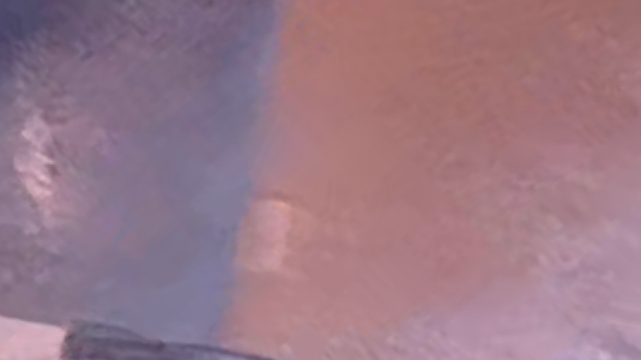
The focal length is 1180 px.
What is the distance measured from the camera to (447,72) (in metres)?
1.585

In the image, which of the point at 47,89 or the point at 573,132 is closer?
the point at 47,89

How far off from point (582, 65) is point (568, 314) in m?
0.318

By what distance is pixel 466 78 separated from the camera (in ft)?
5.174

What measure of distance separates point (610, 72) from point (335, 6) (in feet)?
1.196

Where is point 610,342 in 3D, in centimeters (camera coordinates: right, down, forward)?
(32.8, 18.6, 137.2)

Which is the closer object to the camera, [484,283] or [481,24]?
[484,283]

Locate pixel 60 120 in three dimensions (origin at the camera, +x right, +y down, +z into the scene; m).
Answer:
(-0.131, -0.030, 0.586)

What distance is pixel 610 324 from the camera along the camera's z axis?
4.533 ft

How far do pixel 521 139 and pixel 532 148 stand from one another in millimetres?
29

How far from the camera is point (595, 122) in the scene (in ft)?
4.778

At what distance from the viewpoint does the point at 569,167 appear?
4.739 feet

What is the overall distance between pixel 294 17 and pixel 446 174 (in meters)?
0.290

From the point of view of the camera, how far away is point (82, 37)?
1.997 ft

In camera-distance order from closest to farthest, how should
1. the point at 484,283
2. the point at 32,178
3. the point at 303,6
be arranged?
the point at 32,178
the point at 484,283
the point at 303,6

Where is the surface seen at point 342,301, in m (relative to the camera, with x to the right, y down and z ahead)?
(0.025, 0.141, 1.362)

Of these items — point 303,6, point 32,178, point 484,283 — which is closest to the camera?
point 32,178

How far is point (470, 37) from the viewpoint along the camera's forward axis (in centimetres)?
159.0

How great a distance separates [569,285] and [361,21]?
1.497 ft

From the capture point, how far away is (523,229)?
4.629 ft

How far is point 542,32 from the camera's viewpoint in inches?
61.05

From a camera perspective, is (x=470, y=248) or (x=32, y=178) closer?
(x=32, y=178)

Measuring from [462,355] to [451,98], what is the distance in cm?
38.2
